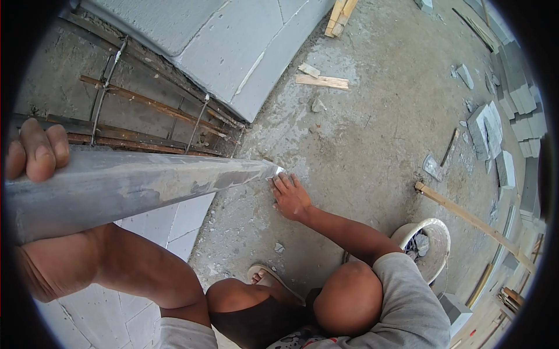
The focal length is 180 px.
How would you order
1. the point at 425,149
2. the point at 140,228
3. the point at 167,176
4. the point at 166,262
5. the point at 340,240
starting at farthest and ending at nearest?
1. the point at 425,149
2. the point at 340,240
3. the point at 140,228
4. the point at 166,262
5. the point at 167,176

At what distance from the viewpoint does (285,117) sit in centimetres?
58.2

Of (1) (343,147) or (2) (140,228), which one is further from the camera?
(1) (343,147)

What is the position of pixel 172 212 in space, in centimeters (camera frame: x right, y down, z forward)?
(-27.5, 8.9, 39.7)

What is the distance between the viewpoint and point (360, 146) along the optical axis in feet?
1.752

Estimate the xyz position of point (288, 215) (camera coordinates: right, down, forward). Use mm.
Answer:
(29, 108, 506)

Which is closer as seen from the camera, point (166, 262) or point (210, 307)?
point (166, 262)

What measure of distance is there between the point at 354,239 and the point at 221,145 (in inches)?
20.64

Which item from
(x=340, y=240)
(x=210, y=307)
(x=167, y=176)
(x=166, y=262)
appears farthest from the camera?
(x=340, y=240)

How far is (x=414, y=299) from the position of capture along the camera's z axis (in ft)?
0.489

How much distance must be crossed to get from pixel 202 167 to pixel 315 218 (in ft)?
1.132

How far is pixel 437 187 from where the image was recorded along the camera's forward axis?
18.88 inches

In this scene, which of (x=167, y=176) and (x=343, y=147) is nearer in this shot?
(x=167, y=176)

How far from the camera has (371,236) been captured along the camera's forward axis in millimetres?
312

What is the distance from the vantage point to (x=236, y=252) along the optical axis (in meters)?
0.619

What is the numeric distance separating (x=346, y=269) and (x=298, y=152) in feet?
1.330

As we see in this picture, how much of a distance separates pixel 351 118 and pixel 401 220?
0.405 meters

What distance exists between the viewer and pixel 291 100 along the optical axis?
576mm

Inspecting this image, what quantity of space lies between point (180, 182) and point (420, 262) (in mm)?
736

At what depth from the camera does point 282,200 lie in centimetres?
51.2

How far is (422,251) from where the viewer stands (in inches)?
17.40

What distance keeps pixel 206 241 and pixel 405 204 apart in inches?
30.04

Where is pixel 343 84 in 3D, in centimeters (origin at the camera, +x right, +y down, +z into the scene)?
(22.5, -32.2, 52.8)
